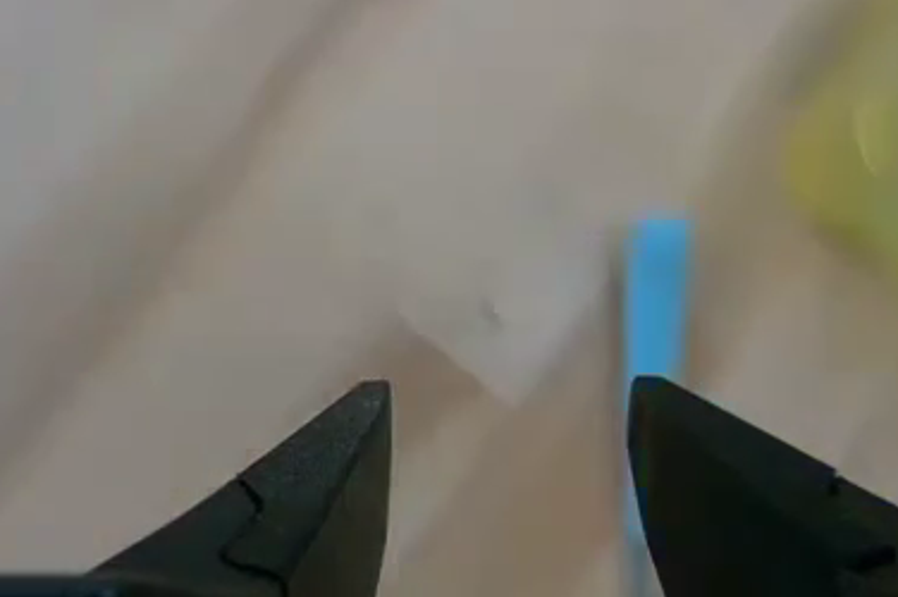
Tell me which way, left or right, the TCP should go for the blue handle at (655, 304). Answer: right
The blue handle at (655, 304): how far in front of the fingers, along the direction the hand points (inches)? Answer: 3.7
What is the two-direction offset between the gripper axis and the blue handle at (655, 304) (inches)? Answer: right 1.8; down 0.9
